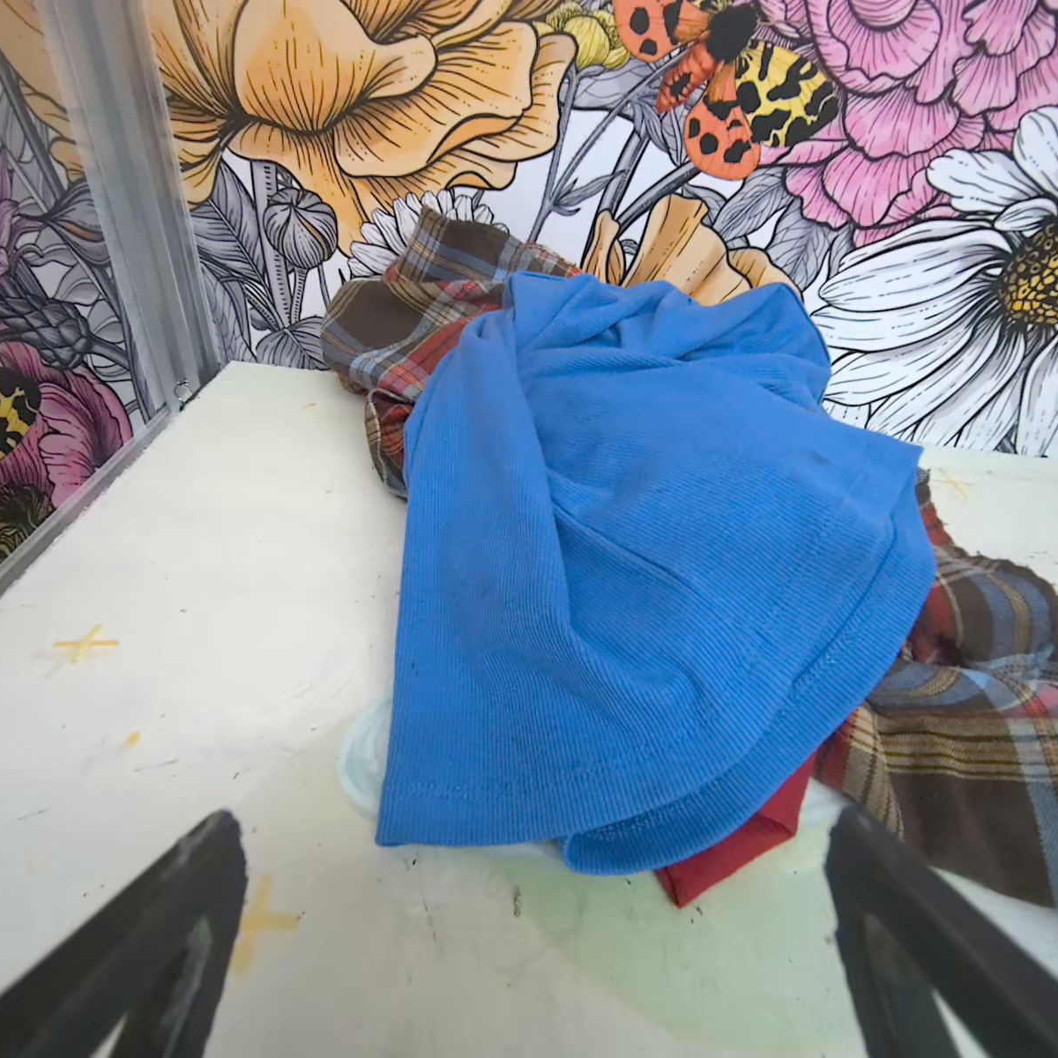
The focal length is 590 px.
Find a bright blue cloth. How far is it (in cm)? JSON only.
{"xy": [628, 568], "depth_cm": 20.4}
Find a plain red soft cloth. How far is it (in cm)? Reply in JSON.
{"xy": [728, 853], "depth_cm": 19.9}
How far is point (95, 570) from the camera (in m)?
0.27
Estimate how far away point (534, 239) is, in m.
0.41
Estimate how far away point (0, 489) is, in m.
0.32
